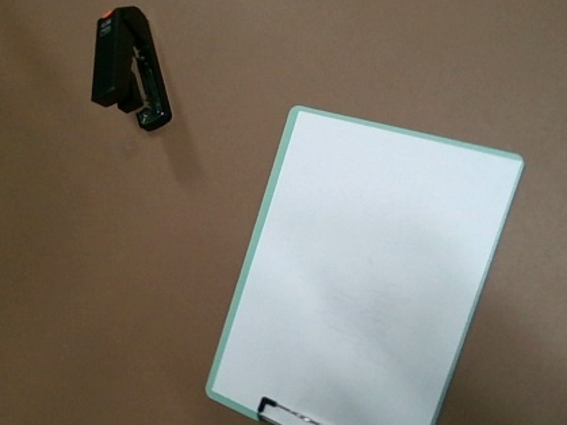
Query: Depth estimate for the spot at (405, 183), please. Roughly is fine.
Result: The depth is 0.48 m.
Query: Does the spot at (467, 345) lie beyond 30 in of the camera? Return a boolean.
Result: False
